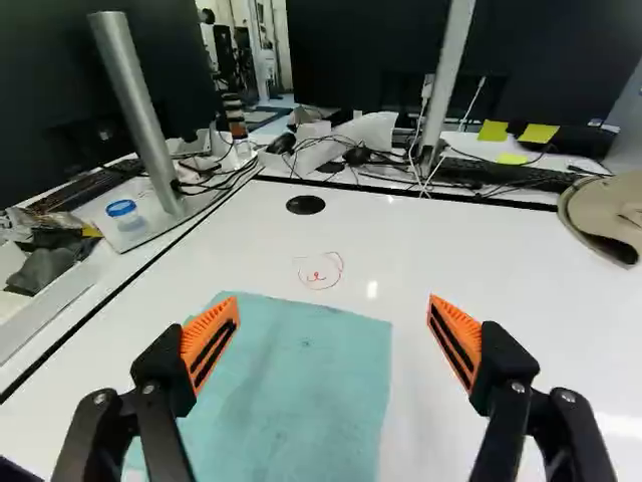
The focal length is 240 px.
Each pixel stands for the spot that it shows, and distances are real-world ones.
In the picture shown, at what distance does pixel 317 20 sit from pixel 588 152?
93.1 centimetres

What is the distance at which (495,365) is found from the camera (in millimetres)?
108

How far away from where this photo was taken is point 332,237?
442mm

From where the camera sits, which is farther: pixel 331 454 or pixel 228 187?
pixel 228 187

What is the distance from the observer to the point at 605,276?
369 millimetres

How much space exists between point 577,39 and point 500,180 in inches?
11.59

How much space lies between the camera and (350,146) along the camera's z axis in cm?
72.5

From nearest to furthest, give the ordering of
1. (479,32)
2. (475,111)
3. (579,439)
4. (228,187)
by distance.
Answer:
(579,439) → (479,32) → (475,111) → (228,187)

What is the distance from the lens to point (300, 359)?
258 mm

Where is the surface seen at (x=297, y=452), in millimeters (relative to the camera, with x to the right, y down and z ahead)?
(-28, 168, 196)

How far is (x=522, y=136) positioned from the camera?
60.9 cm

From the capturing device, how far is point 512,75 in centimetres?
51.4

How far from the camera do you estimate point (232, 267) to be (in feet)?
1.234

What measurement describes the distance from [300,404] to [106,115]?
1.993ft

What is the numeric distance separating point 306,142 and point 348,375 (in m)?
0.635

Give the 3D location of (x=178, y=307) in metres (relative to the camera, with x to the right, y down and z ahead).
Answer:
(-0.202, 0.076, 0.314)

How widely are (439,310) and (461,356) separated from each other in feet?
0.106

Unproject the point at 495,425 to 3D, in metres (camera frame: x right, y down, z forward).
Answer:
(0.063, 0.067, 0.089)

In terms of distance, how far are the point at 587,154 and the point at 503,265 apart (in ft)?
2.509

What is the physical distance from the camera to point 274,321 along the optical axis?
292 millimetres

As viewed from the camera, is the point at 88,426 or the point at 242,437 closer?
the point at 88,426

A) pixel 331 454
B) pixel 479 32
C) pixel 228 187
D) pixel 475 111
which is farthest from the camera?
pixel 228 187

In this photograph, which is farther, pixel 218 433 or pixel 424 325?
pixel 424 325
